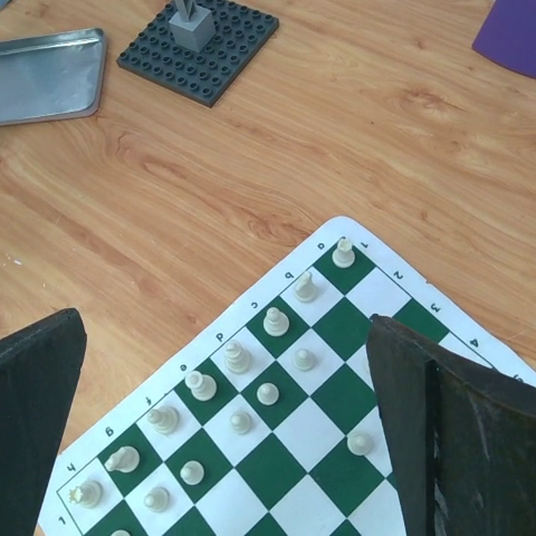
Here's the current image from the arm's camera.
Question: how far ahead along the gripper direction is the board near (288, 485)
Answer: To be level with the board near (288, 485), the gripper must still advance 0.013 meters.

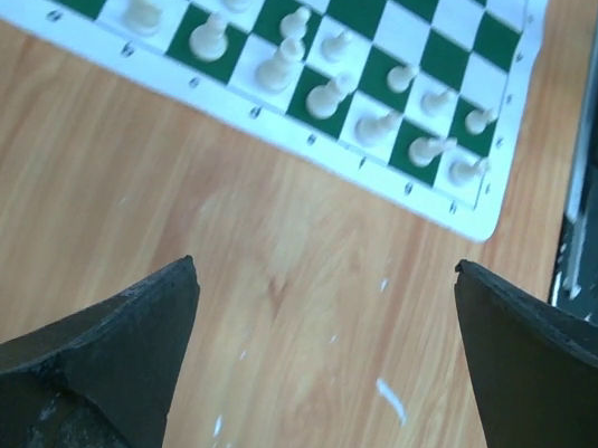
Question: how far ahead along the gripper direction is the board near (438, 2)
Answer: To be level with the board near (438, 2), the gripper must still advance 0.257 meters.

